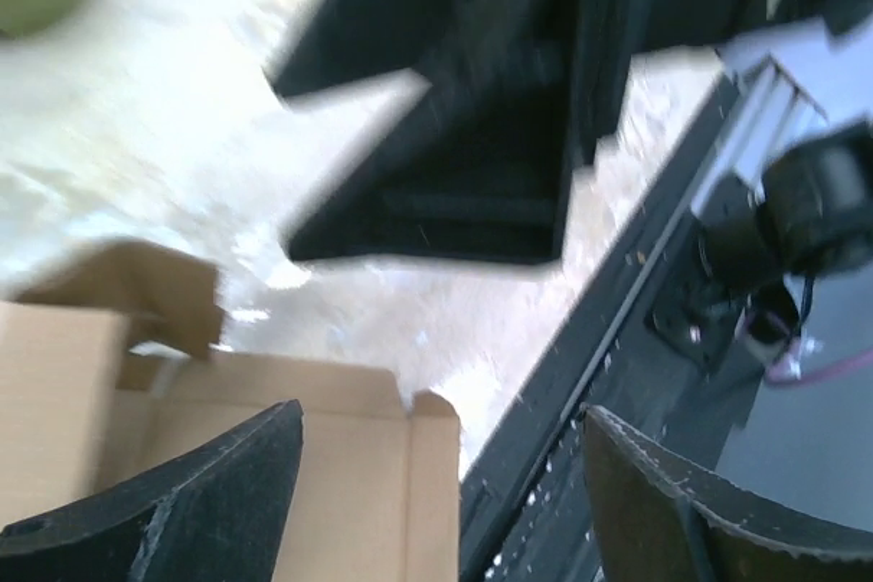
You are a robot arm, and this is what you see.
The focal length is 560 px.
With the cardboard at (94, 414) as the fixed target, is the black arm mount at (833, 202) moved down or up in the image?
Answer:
down
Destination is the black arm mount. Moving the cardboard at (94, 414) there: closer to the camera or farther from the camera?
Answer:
farther
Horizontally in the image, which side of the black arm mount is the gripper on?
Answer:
left
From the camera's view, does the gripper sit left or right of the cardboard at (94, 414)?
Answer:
right
